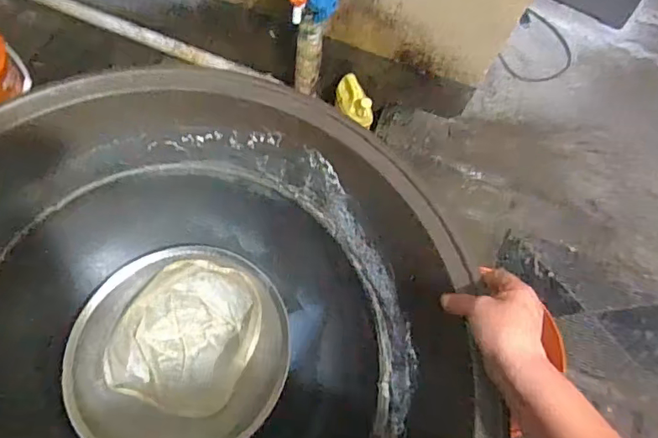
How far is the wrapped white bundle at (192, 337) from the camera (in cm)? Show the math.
Opposite edges: (216, 261), (156, 407)
True size ~ 20.1 cm
Size in the image = sqrt((216 - 156)**2 + (407 - 261)**2) = 158 px
Focal length ~ 510 px
Depth = focal length * true size / size in the image = 510 * 20.1 / 158 = 64.9 cm
